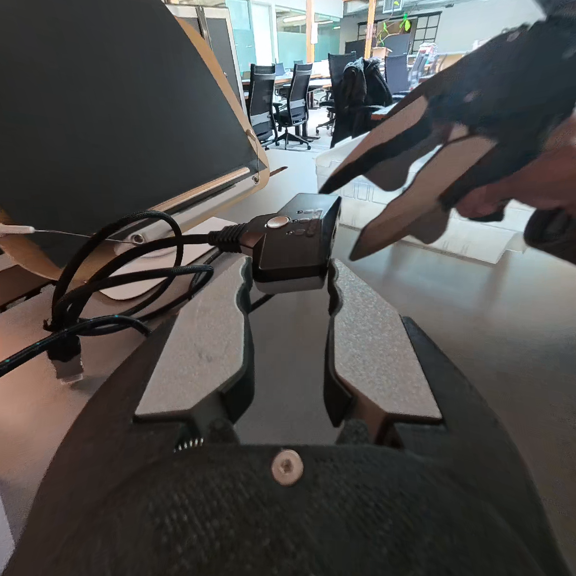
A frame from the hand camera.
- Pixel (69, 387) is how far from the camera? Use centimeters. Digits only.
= 23.8
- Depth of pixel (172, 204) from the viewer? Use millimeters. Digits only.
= 281
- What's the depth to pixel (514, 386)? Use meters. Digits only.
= 0.214
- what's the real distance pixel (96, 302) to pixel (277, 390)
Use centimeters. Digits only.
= 25.9
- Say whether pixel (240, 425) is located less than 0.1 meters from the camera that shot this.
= No
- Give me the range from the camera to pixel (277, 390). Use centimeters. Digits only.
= 22.5
